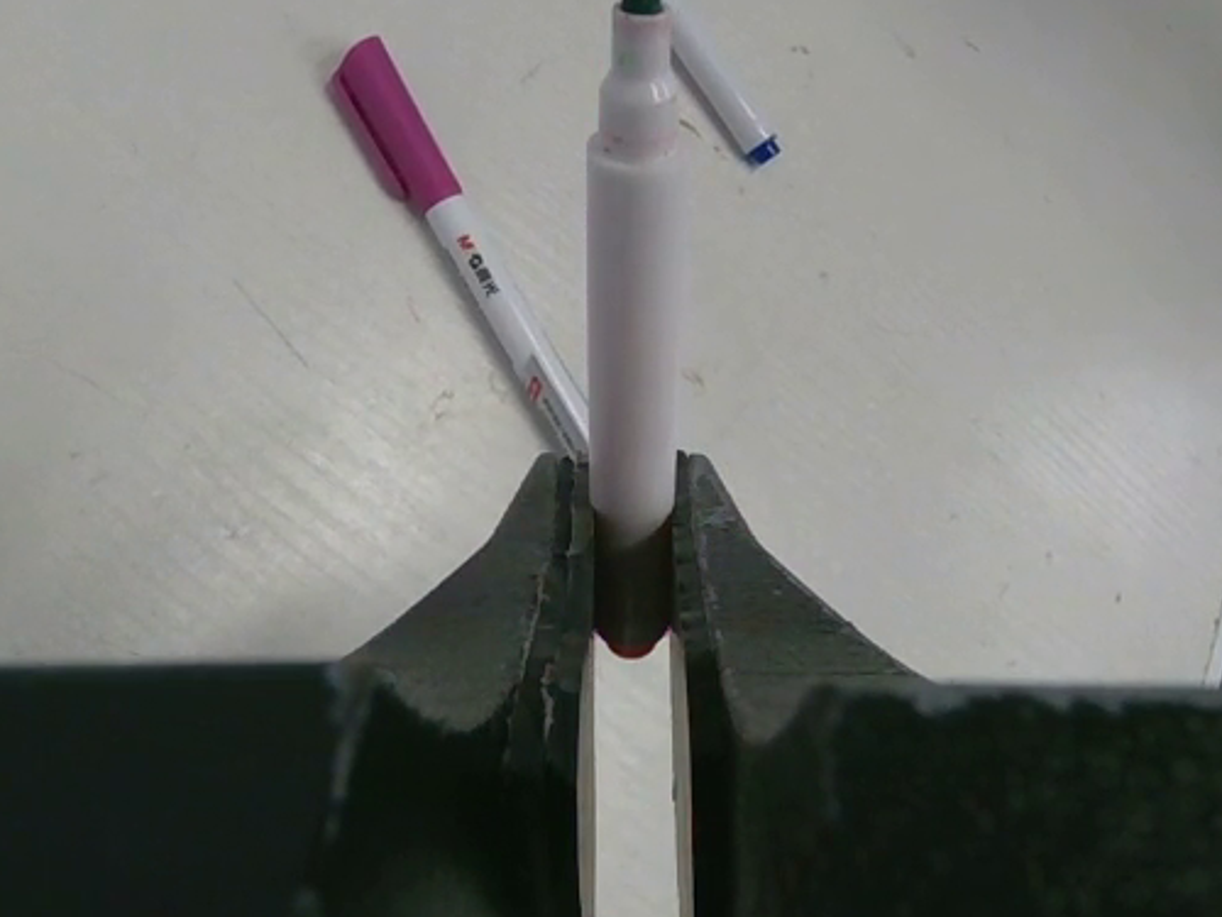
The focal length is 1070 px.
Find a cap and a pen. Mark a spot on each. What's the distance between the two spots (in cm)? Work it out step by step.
Cap: at (397, 140), depth: about 24.1 cm
Pen: at (367, 84), depth: about 24.1 cm
Gap across the image: about 1.4 cm
Depth gap = 24.1 - 24.1 = 0.0 cm
Distance = sqrt(gap across the image^2 + depth gap^2) = sqrt(1.4^2 + 0.0^2) = 1.4 cm
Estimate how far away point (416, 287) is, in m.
0.24
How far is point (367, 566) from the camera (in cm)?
22.0
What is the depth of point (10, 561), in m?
0.19
